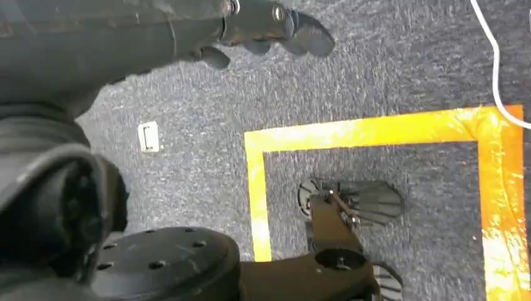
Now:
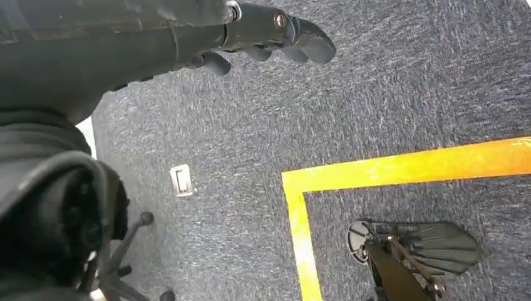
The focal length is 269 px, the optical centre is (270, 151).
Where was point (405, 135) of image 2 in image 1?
[356, 102]
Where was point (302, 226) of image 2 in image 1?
[259, 183]
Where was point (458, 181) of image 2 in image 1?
[394, 146]
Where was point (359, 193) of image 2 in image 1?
[312, 154]
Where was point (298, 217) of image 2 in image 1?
[256, 175]
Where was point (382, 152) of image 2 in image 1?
[335, 117]
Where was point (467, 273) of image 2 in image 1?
[391, 224]
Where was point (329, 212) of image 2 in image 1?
[284, 171]
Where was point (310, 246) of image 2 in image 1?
[265, 202]
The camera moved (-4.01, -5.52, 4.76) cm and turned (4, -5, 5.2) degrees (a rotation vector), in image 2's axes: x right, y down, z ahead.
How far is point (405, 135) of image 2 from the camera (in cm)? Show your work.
In image 1: (356, 102)
Lens distortion: small
With the camera's turn undone = (356, 102) rotated by (-4, 5, -5.2) degrees = (377, 111)
Parallax in x = 377 − 405 = -28 px
Pixels from centre = 377 − 270 = 107 px
Depth = (focal length × move right − pixels from centre × move ahead) ÷ parallax = (269 × (-4.01) − 107 × 4.76) ÷ (-28) = (-1078.69 − 509.32) ÷ (-28) = -1588.01 ÷ (-28) = 56.7 cm
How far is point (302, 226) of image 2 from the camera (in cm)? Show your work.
In image 1: (259, 183)
Lens distortion: small
With the camera's turn undone = (259, 183) rotated by (-4, 5, -5.2) degrees = (286, 202)
Parallax in y = 202 − 226 = -24 px
Pixels from centre = 202 − 151 = 51 px
Depth = (focal length × move down − pixels from centre × move ahead) ÷ parallax = (269 × (-5.52) − 51 × 4.76) ÷ (-24) = (-1484.88 − 242.76) ÷ (-24) = -1727.64 ÷ (-24) = 72.0 cm
